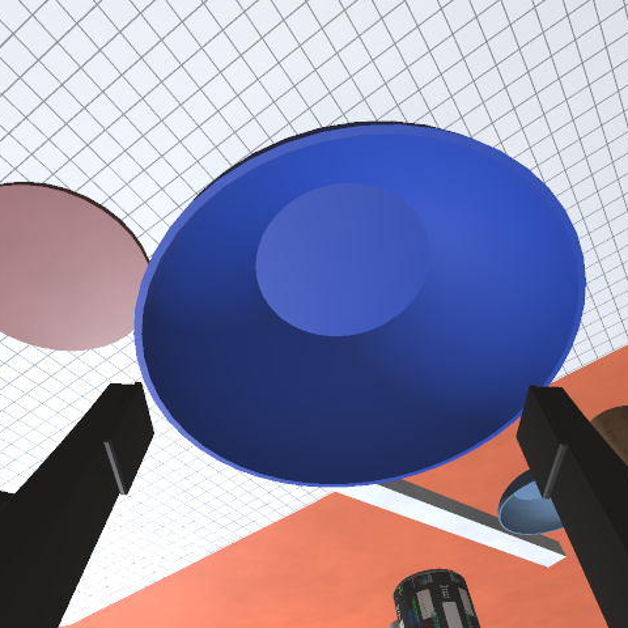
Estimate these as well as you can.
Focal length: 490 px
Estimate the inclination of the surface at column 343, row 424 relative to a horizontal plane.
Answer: 60°
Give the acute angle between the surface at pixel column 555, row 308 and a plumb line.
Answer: 17°
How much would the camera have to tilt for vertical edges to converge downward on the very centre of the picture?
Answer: 36°
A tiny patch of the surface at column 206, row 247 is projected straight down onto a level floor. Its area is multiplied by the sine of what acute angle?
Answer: 35°
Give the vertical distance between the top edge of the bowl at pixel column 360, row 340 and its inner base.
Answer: 6.9 cm
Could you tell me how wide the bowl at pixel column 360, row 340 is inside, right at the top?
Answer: 17.5 cm
